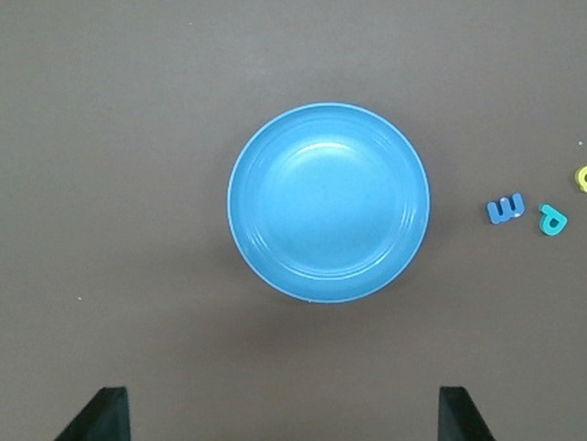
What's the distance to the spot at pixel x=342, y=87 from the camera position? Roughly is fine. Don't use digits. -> Fifty-two centimetres.
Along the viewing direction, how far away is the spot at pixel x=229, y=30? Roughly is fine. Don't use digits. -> Fifty-one centimetres.
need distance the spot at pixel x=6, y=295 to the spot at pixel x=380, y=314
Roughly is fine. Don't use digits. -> Thirty-nine centimetres.
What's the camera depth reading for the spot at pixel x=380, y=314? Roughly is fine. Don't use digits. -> Fifty-six centimetres.
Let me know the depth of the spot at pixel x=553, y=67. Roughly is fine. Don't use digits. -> Fifty-one centimetres.
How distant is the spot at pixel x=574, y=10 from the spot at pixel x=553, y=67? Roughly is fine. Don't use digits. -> Six centimetres.
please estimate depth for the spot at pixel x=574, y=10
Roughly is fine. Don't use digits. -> Fifty centimetres.
